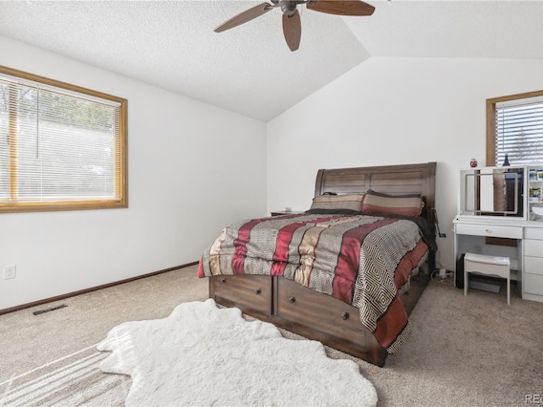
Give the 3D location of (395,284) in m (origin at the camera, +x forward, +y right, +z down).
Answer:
(1.77, 0.80, 0.52)

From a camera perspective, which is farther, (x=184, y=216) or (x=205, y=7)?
(x=184, y=216)

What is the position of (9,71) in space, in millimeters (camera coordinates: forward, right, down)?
(2535, -2307, -1167)

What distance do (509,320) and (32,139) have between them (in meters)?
4.49

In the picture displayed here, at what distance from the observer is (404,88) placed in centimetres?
375

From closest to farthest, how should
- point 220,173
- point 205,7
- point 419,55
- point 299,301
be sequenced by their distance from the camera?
point 299,301
point 205,7
point 419,55
point 220,173

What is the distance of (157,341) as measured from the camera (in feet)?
6.32

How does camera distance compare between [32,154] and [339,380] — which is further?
[32,154]

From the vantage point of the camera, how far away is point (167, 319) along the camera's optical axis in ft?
7.39

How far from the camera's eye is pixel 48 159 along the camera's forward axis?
2.83m

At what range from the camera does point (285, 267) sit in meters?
2.05

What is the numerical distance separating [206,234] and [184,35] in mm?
2626

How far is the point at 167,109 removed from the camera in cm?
375

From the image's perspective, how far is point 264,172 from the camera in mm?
5289

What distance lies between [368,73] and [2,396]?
15.7 feet

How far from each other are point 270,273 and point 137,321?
115 centimetres

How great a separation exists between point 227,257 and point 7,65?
8.46 ft

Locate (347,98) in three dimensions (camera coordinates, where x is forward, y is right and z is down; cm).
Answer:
(427, 118, -162)

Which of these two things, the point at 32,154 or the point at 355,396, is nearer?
the point at 355,396

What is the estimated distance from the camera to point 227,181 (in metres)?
4.58

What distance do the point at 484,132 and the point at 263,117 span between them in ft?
10.9

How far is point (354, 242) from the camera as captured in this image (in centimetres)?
177

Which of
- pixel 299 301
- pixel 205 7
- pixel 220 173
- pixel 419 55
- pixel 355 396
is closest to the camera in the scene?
pixel 355 396
